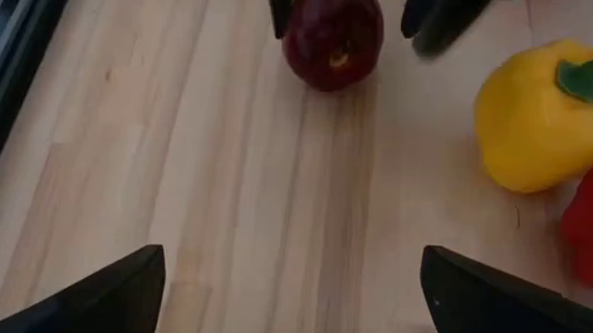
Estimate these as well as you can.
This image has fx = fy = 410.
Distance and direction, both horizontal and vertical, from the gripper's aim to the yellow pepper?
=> Shift 136 mm to the right and 30 mm up.
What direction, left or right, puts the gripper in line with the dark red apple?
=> Right, that's it.
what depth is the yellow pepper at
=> Roughly 195 mm from the viewpoint.
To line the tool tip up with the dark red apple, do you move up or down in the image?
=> Go up to aim at the dark red apple.
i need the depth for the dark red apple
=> Maybe 252 mm.
